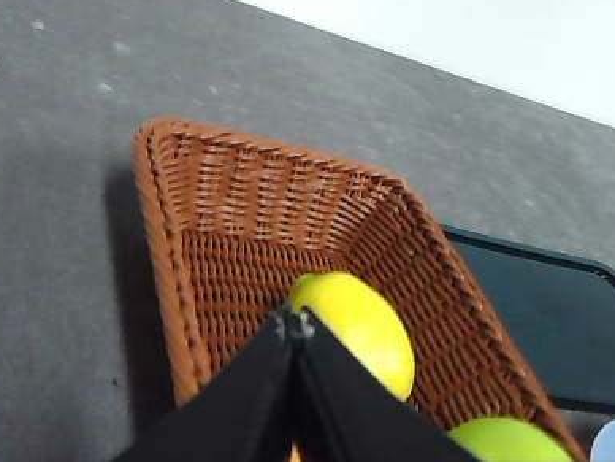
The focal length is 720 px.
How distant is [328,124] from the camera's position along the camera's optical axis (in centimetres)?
63.8

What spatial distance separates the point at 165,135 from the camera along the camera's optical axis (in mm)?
389

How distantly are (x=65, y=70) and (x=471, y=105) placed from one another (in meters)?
0.514

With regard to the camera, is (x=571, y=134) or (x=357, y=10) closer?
(x=357, y=10)

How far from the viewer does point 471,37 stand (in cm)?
88.4

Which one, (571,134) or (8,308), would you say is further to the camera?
(571,134)

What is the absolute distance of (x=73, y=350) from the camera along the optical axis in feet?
1.089

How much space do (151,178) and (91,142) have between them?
126 millimetres

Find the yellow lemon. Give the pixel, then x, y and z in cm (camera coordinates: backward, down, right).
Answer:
[360,332], at (-33.8, 4.7, 2.5)

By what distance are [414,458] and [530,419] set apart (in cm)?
30.0

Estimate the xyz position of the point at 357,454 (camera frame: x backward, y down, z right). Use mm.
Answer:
(-82, 25, 6)

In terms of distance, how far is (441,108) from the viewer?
2.633 ft

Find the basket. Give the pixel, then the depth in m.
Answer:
(252, 216), 0.443 m

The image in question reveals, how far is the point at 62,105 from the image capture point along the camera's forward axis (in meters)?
0.473

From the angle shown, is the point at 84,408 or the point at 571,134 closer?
the point at 84,408

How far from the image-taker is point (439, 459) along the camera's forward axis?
8.1 cm

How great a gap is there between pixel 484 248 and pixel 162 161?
0.307 meters

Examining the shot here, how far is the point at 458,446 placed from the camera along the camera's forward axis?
8.5 cm

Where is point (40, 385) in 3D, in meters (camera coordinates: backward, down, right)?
(-0.312, 0.066, -0.114)
